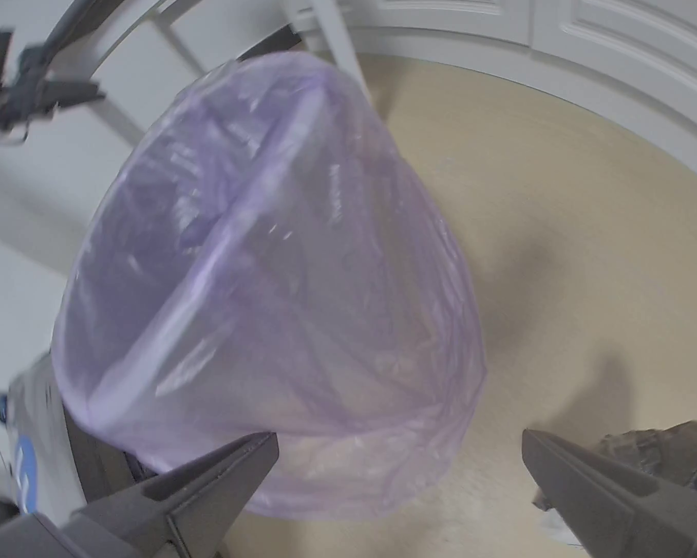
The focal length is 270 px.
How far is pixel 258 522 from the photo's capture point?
10.18 inches

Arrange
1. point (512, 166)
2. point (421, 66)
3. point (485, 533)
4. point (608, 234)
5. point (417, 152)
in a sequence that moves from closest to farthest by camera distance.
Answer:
point (485, 533)
point (608, 234)
point (512, 166)
point (417, 152)
point (421, 66)

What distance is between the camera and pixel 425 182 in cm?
36.0

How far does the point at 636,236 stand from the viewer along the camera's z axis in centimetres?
20.8

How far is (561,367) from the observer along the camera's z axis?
201 millimetres

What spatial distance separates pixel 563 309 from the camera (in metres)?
0.221

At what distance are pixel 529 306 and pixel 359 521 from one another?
297 mm

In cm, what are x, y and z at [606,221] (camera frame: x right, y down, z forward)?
(31.1, -8.0, 23.2)

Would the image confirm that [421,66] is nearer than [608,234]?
No

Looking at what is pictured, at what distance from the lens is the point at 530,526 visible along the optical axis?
0.489ft

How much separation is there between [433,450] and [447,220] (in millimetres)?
268

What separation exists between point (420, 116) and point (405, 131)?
49 mm

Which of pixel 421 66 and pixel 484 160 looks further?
pixel 421 66

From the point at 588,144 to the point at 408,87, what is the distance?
36.7 centimetres

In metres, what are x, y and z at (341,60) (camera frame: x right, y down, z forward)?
(-0.020, -0.305, 0.321)

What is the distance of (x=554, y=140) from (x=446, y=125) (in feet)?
0.578

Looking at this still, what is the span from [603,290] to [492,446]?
0.681ft

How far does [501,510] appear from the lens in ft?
0.555

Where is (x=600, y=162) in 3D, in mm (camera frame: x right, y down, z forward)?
(349, -179, 262)

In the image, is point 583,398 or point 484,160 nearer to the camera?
point 583,398

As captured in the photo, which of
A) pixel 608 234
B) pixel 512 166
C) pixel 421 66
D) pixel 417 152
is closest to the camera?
pixel 608 234

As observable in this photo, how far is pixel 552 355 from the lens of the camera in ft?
0.688

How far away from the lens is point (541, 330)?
0.225 m
